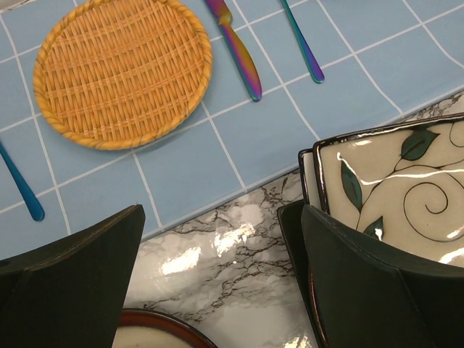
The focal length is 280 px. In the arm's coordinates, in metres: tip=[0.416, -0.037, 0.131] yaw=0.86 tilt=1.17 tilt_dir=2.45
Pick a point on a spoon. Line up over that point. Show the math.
Spoon: pixel (31, 201)
Where the gripper would land: (234, 234)
Gap right in the picture ≈ -0.195 m
Gap up in the picture ≈ 0.032 m
Picture right, in the arm's axes = (cos(yaw), sin(yaw)) = (cos(0.86), sin(0.86)) = (0.652, 0.758)
Picture up, in the arm's axes = (-sin(yaw), cos(yaw)) = (-0.758, 0.652)
Move = gap right * picture right + gap up * picture up = -0.195 * (0.652, 0.758) + 0.032 * (-0.758, 0.652) = (-0.151, -0.127) m
New position = tip + move = (0.416, -0.037) + (-0.151, -0.127) = (0.265, -0.164) m
Distance to move = sqrt((-0.151)^2 + (-0.127)^2) = 0.197 m
Lined up before the move (within 0.02 m)? 0.197 >= 0.02, so no
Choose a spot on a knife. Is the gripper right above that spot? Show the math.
Knife: pixel (237, 54)
Where the gripper would land: (234, 234)
Gap right in the picture ≈ 0.005 m
Gap up in the picture ≈ 0.181 m
Picture right, in the arm's axes = (cos(yaw), sin(yaw)) = (cos(0.86), sin(0.86)) = (0.652, 0.758)
Picture up, in the arm's axes = (-sin(yaw), cos(yaw)) = (-0.758, 0.652)
Move = gap right * picture right + gap up * picture up = 0.005 * (0.652, 0.758) + 0.181 * (-0.758, 0.652) = (-0.134, 0.122) m
New position = tip + move = (0.416, -0.037) + (-0.134, 0.122) = (0.282, 0.085) m
Distance to move = sqrt((-0.134)^2 + 0.122^2) = 0.181 m
Lined up (within 0.02 m)? 0.181 >= 0.02, so no
